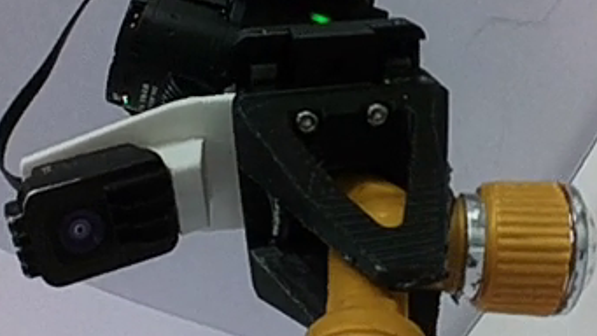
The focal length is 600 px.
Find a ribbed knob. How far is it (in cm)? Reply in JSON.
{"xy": [529, 224], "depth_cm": 14.0}
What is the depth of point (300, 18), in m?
0.285
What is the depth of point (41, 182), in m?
0.154
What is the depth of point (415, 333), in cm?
11.1
